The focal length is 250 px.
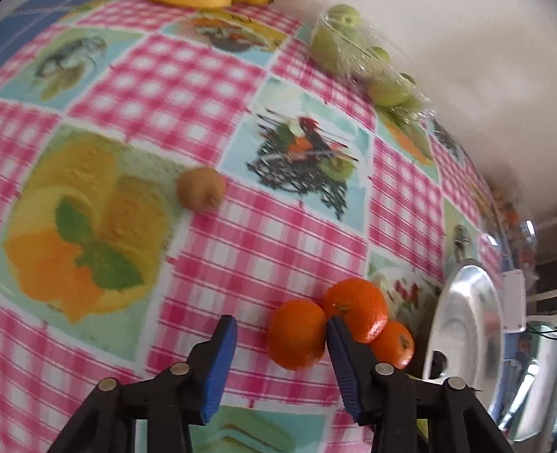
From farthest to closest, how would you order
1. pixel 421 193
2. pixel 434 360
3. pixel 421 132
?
pixel 421 132 > pixel 421 193 > pixel 434 360

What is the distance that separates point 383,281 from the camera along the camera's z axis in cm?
18.1

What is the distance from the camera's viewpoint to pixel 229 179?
154 mm

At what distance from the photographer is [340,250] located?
0.564 ft

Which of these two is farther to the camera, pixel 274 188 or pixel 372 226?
pixel 372 226

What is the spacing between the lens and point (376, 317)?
0.417ft

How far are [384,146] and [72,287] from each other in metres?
0.287

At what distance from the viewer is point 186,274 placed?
12.5 cm

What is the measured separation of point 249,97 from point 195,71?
0.052 meters

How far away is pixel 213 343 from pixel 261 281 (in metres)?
0.058

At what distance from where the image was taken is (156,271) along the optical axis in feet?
0.388

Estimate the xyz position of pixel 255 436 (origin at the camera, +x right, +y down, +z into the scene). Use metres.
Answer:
(-0.013, 0.118, 0.106)

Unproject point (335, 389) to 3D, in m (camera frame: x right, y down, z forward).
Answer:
(0.038, 0.106, 0.137)

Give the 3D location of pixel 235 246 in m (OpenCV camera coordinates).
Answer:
(-0.024, 0.011, 0.142)

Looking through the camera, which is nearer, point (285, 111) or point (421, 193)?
point (285, 111)

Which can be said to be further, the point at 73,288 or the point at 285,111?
the point at 285,111

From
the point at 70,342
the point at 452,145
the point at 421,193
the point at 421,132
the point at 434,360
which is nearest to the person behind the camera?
the point at 70,342

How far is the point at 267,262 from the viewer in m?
0.147

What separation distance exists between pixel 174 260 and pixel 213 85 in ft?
0.457

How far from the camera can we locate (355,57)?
0.210 m

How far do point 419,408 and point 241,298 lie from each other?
4.08 inches

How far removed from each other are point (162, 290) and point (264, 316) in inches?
2.30

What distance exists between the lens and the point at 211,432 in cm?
9.8
